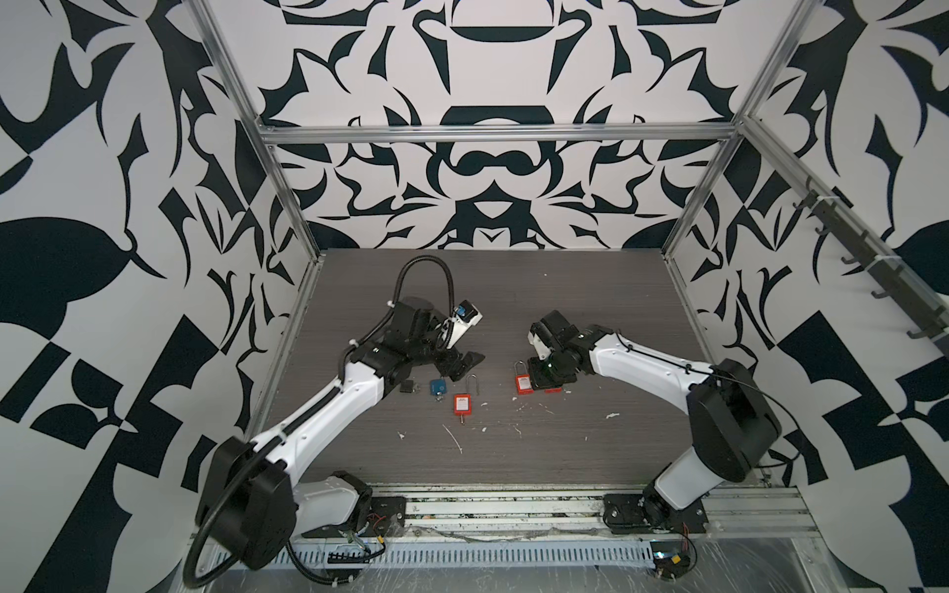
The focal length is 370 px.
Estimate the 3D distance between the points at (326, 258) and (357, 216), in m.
0.186
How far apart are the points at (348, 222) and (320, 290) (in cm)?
23.5
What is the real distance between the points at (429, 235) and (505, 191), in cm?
29.5
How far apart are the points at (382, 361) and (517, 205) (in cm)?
73.9
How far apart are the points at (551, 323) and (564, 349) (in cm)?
6.1
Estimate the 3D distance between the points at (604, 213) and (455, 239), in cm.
49.3
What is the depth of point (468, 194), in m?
1.134
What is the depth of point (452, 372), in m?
0.715
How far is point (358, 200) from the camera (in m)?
1.137
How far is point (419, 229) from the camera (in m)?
1.228
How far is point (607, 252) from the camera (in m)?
1.284
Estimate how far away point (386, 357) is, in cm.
58.6
